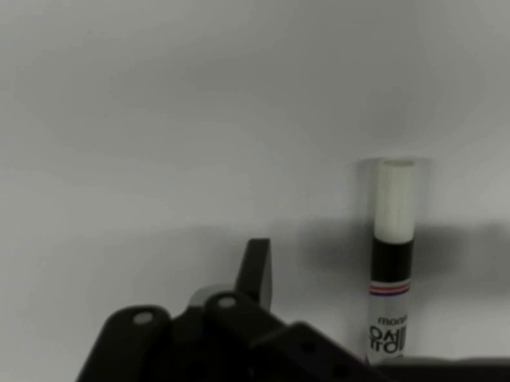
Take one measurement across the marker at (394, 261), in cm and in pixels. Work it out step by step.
Physical size ≈ 1.4 cm
Edges: (371, 260), (411, 263)
Size in pixels = √((411 − 371)² + (263 − 260)²) = 40 px
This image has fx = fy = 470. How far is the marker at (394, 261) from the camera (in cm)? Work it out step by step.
Depth = focal length × physical size / size in pixels = 470 × 1.4 / 40 = 16.4 cm
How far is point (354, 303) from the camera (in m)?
0.197
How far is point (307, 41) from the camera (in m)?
0.158
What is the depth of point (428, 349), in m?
0.208
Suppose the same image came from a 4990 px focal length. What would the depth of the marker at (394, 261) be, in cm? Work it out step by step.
Depth = focal length × physical size / size in pixels = 4990 × 1.4 / 40 = 174.7 cm
